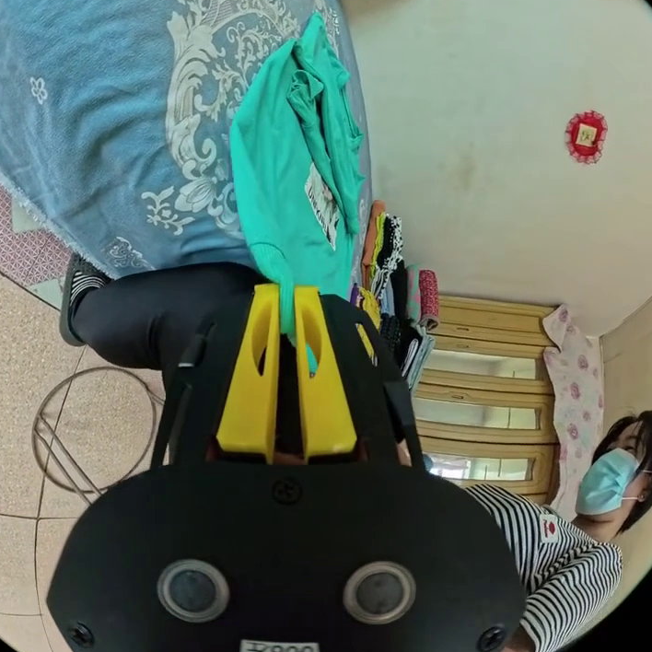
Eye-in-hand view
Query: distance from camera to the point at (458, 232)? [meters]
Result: Approx. 1.88 m
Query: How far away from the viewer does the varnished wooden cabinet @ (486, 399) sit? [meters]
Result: Approx. 2.23 m
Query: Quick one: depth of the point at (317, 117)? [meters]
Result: Approx. 0.49 m
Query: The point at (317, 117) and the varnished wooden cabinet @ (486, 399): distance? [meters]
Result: Approx. 2.64 m
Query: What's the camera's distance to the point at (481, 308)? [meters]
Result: Approx. 2.54 m
